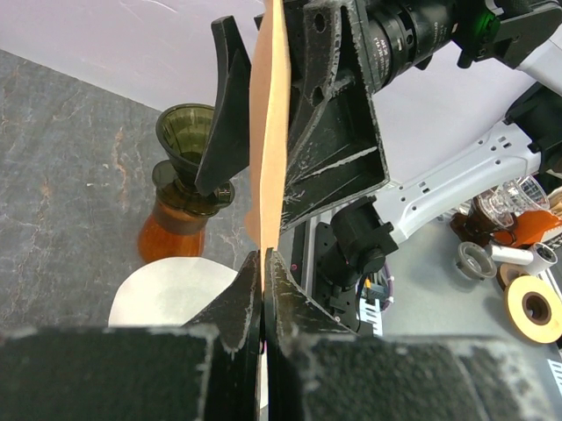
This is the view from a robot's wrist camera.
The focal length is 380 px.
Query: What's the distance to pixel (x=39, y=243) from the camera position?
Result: approximately 46.0 cm
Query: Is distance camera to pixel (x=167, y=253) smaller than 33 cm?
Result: no
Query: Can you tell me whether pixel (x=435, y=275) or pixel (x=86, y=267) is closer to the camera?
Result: pixel (x=86, y=267)
